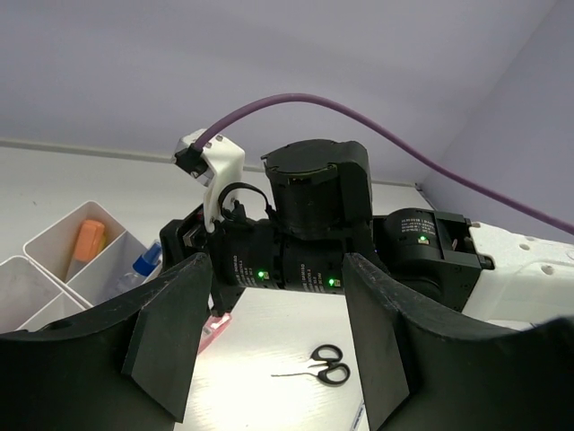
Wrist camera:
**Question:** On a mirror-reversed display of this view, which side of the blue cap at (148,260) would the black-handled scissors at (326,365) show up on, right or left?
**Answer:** left

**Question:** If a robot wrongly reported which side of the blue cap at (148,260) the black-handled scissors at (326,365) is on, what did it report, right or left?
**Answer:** left

